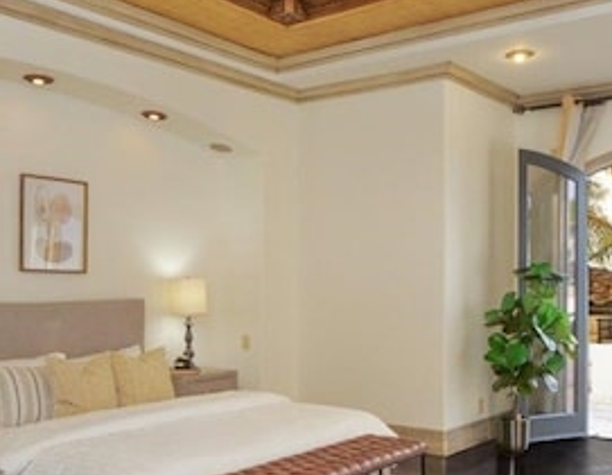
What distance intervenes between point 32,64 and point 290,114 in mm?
2570

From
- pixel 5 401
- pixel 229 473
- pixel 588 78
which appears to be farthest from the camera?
pixel 588 78

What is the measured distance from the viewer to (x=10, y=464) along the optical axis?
148 inches

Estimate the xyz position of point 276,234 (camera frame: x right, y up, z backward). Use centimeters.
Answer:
(-25, 2, -694)

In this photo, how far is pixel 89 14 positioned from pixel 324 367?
3372mm

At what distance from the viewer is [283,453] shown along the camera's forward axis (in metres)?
4.00

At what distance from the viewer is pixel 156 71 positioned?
19.6 feet

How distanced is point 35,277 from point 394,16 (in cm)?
312

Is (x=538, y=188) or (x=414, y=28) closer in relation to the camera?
(x=414, y=28)

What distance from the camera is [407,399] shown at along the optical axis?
637 centimetres

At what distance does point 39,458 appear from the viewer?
12.3 ft

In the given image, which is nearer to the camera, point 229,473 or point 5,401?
point 229,473

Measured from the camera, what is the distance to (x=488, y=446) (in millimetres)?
6560

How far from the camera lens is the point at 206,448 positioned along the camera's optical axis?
3.78 m

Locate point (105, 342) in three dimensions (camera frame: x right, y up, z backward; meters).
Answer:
(-1.49, -0.79, -5.92)

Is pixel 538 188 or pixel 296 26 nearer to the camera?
pixel 296 26

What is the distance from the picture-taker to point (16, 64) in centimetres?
511

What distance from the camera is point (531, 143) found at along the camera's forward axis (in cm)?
737

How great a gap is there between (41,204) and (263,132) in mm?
1990

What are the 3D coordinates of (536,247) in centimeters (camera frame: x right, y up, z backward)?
(204, -10, -693)

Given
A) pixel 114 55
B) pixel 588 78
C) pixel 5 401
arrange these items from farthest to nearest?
pixel 588 78 → pixel 114 55 → pixel 5 401

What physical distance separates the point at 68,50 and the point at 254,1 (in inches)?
49.8

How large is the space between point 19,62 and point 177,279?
214 centimetres
